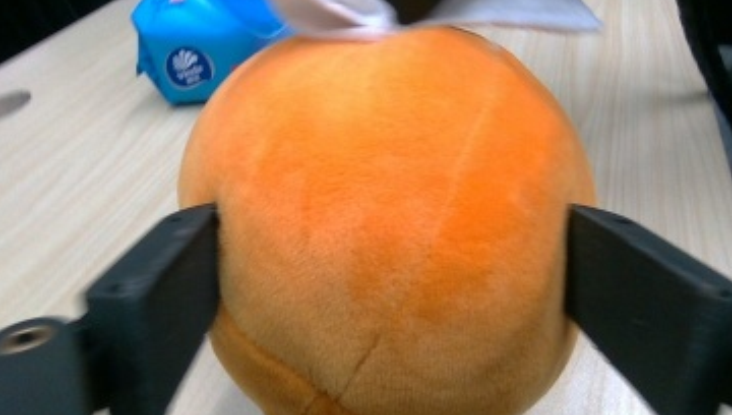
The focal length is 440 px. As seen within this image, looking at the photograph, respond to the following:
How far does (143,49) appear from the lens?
0.292m

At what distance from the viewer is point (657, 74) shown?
27.6 cm

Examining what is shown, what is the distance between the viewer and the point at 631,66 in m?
0.287

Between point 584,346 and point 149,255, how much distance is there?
154 mm

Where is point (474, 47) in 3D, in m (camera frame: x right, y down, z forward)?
(0.025, -0.036, 0.100)

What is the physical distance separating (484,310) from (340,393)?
0.028m

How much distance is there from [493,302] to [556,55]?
0.284 metres

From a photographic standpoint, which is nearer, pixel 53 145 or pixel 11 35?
pixel 53 145

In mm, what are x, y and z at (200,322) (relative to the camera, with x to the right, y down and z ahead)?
(-30, 21, 78)

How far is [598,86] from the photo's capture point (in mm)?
275

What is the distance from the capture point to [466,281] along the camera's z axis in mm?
74

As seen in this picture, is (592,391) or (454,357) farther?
(592,391)

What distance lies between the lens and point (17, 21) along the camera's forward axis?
1557mm

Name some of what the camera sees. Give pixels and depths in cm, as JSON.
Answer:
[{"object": "ball", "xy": [379, 230], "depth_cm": 7.4}]

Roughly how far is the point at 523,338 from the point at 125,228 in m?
0.227

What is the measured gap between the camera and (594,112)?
0.258 metres

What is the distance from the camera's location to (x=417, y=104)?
8.4 centimetres
